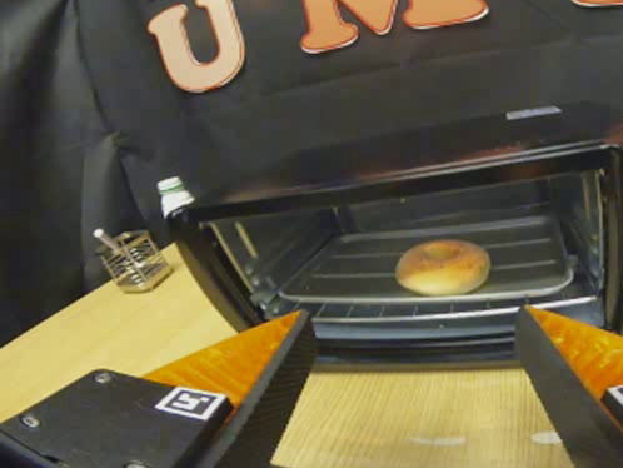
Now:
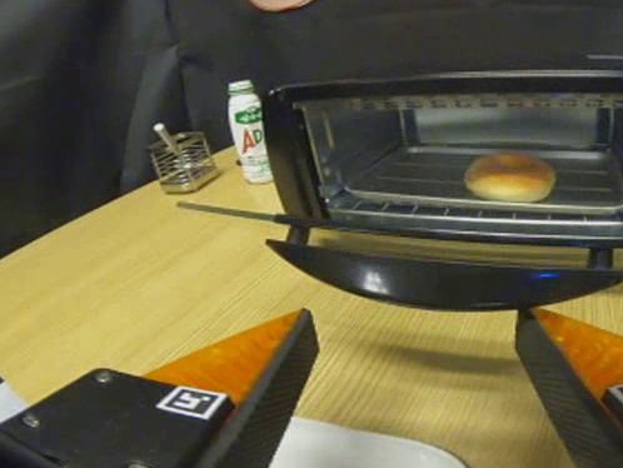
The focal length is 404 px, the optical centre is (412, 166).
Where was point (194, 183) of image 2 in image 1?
[148, 281]
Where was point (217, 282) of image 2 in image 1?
hidden
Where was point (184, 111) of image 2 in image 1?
[132, 203]
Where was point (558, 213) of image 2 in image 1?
[497, 300]
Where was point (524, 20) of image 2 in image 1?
[445, 71]
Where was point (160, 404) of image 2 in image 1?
on the gripper
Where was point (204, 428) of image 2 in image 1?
on the gripper
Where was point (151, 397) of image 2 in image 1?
on the gripper
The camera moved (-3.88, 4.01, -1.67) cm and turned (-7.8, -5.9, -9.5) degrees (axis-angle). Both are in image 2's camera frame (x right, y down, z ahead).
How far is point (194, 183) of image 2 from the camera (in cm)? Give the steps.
In image 1: (148, 281)
Lens distortion: too large to triangulate
Estimated depth ≈ 62.7 cm
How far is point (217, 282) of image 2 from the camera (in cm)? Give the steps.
In image 1: hidden, so can't triangulate
Estimated depth ≈ 34.6 cm
